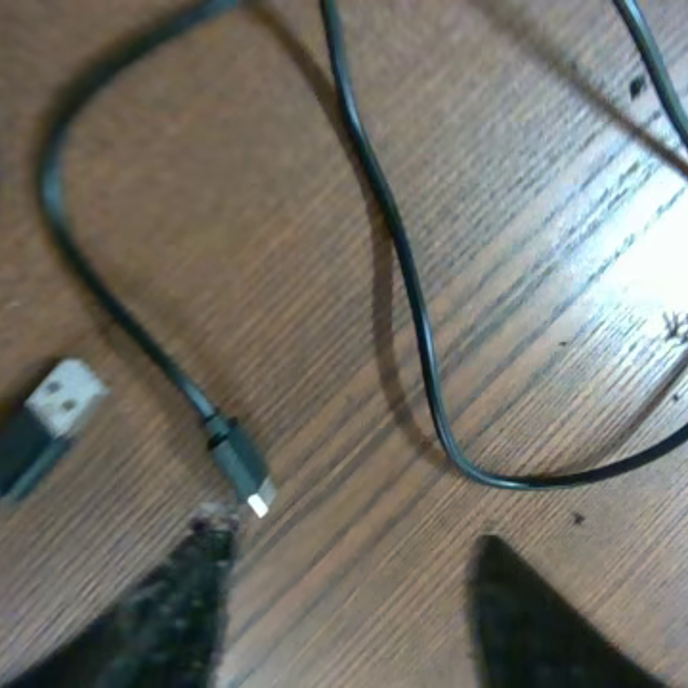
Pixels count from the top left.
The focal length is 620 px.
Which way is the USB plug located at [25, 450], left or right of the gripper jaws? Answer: left
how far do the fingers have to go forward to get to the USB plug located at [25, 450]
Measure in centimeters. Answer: around 3.9 centimeters
